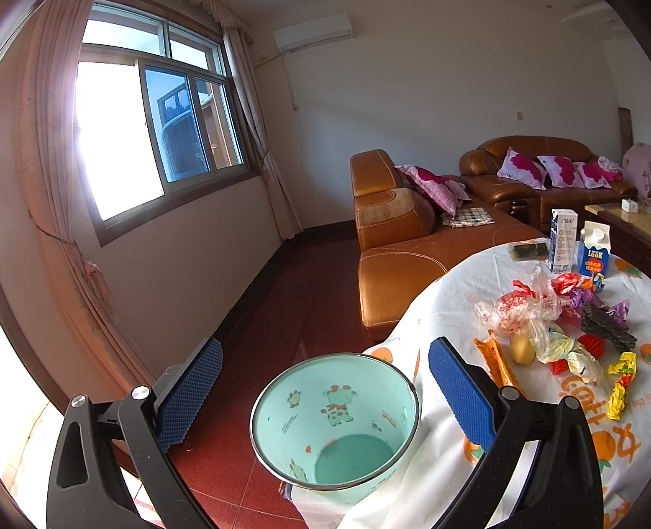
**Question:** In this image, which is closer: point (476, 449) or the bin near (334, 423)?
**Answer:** Point (476, 449)

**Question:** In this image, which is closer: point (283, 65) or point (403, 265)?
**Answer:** Point (403, 265)

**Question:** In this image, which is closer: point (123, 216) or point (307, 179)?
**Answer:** Point (123, 216)

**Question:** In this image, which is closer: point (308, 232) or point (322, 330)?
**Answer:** Point (322, 330)

